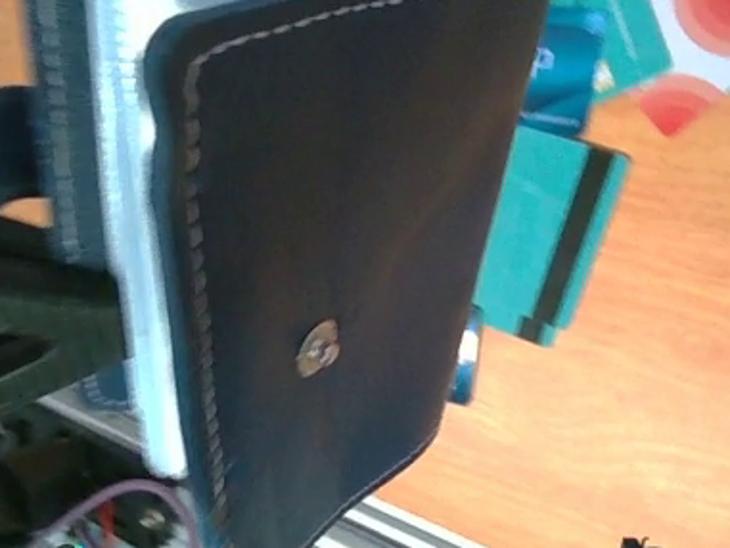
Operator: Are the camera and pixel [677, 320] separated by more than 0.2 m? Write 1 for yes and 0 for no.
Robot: 1
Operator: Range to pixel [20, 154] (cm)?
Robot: Close to 12.8 cm.
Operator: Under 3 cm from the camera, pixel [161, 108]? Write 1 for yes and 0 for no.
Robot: 0
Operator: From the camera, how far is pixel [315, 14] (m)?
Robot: About 0.081 m from the camera.
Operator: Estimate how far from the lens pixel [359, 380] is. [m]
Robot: Somewhere near 0.125 m.
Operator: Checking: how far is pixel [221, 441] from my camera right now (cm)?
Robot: Around 9.9 cm.
